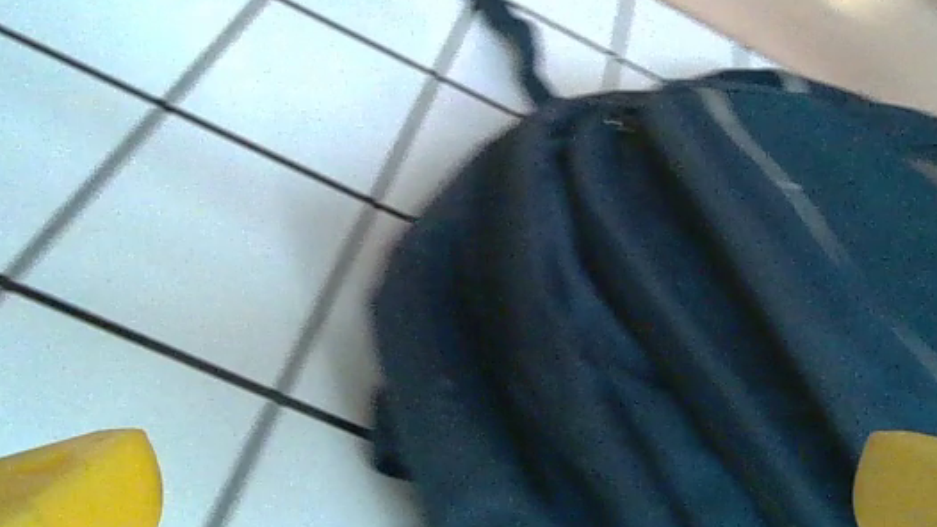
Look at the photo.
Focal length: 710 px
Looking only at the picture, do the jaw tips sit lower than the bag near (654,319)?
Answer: yes
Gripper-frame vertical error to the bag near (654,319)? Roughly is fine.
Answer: down 6 centimeters
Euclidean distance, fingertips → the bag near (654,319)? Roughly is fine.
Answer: 14 centimeters
